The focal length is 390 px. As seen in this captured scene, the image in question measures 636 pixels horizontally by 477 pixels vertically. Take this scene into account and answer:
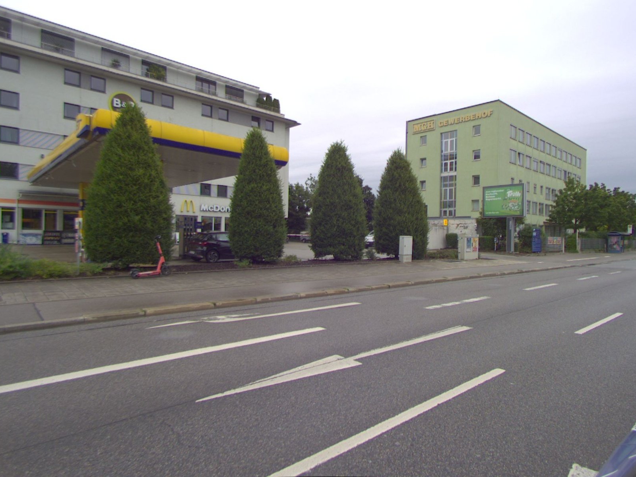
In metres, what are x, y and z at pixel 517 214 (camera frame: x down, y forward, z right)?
(-2.04, 33.76, 17.30)

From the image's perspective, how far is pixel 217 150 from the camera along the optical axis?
17.4m

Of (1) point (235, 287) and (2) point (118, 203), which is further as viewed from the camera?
(2) point (118, 203)

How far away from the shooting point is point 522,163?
55.5 metres

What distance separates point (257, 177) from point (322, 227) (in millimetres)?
4532

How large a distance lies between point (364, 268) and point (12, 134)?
115ft

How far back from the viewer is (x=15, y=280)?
10412mm

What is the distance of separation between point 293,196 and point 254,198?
142 feet

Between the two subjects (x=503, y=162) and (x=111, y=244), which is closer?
(x=111, y=244)

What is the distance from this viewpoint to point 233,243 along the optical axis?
1616cm

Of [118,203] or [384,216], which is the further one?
[384,216]

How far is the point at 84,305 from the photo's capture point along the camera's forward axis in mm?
8086

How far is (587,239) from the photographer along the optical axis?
44969 mm

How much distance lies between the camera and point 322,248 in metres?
19.1

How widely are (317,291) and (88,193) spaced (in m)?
7.89

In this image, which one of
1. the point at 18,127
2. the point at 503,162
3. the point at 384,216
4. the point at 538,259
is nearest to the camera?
the point at 384,216

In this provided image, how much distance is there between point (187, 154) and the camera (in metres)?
17.9

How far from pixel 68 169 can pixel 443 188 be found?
47843 millimetres

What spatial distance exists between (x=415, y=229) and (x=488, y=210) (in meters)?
17.2

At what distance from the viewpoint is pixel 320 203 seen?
19422 millimetres

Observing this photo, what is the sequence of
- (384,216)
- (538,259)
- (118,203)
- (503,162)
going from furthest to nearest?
(503,162) → (538,259) → (384,216) → (118,203)

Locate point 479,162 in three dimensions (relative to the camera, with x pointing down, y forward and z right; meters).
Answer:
(-9.91, 52.72, 21.96)

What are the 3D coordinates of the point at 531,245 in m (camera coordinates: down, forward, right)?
(0.63, 35.49, 19.46)
